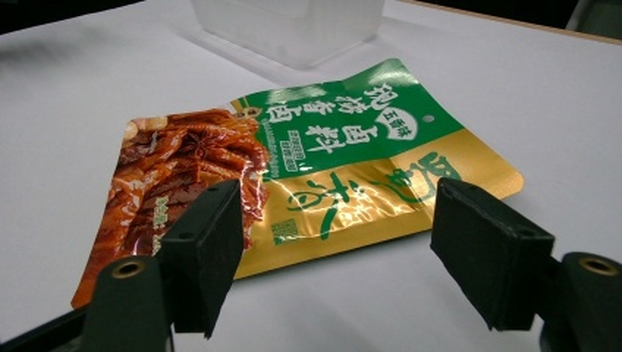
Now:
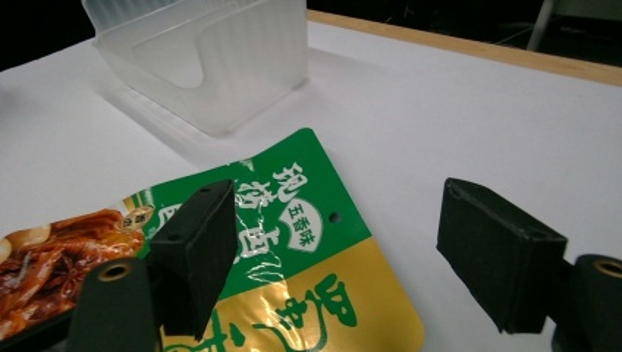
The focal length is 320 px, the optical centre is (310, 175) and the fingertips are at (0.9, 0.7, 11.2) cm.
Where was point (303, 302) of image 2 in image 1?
[409, 171]
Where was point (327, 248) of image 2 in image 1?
[425, 137]
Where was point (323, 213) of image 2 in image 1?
[416, 116]
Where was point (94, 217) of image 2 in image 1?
[205, 114]
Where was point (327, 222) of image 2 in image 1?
[422, 121]
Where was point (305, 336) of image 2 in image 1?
[415, 190]
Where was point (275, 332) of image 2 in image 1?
[388, 187]
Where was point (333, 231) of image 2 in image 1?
[428, 126]
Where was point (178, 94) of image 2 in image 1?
[281, 24]
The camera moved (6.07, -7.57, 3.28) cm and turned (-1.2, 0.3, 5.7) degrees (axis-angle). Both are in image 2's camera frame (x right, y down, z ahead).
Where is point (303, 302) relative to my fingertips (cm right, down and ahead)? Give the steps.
In image 1: (409, 171)
Lens distortion: small
Corrected for the turn = (409, 171) rotated by (1.2, -0.3, -5.7) degrees = (406, 155)
Shift in y = 155 − 302 = -147 px
Pixels from centre = 155 − 175 = -20 px
Depth = (focal length × move down − pixels from centre × move ahead) ÷ shift = (320 × (-7.57) − (-20) × 3.28) ÷ (-147) = (-2422.4 − (-65.6)) ÷ (-147) = -2356.8 ÷ (-147) = 16.0 cm
Right of the camera = (x − centre x) × depth ÷ focal length = (303 − 310) × 16.0 ÷ 320 = -0.3 cm
Down from the camera = (y − centre y) × depth ÷ focal length = (302 − 175) × 16.0 ÷ 320 = 6.3 cm
Offset = (right, down, depth) − fingertips = (-0.3, 6.3, 16.0) − (0.9, 0.7, 11.2) = (-1.2, 5.6, 4.8) cm
Between the fingers? no
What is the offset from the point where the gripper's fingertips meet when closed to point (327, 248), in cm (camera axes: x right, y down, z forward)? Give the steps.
In image 1: (425, 137)
Lens distortion: small
Corrected for the turn = (425, 137) rotated by (1.2, -0.3, -5.7) degrees = (419, 119)
Shift in y = 119 − 248 = -129 px
Pixels from centre = 119 − 175 = -56 px
Depth = (focal length × move down − pixels from centre × move ahead) ÷ shift = (320 × (-7.57) − (-56) × 3.28) ÷ (-129) = (-2422.4 − (-183.68)) ÷ (-129) = -2238.72 ÷ (-129) = 17.4 cm
Right of the camera = (x − centre x) × depth ÷ focal length = (327 − 310) × 17.4 ÷ 320 = 0.9 cm
Down from the camera = (y − centre y) × depth ÷ focal length = (248 − 175) × 17.4 ÷ 320 = 4.0 cm
Offset = (right, down, depth) − fingertips = (0.9, 4.0, 17.4) − (0.9, 0.7, 11.2) = (0.0, 3.3, 6.2) cm
Between the fingers? no
